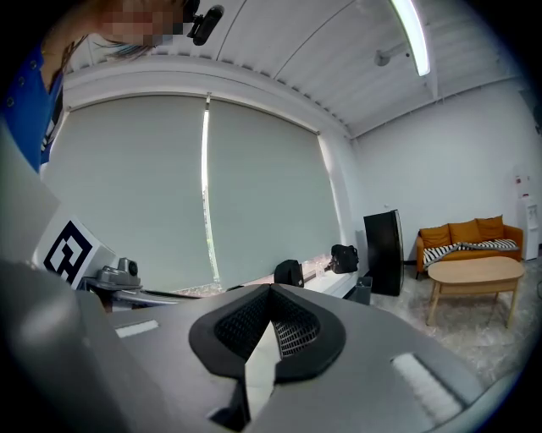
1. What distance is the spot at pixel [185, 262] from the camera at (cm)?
The depth is 76.2cm.
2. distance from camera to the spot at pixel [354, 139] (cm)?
Maybe 221.3cm.
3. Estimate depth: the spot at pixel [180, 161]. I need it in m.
Estimated at 0.819m.
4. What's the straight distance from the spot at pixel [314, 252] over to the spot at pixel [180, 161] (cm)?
Just about 156.9cm.
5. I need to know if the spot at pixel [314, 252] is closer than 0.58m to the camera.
No
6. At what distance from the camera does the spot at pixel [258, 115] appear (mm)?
Depth: 1280mm.
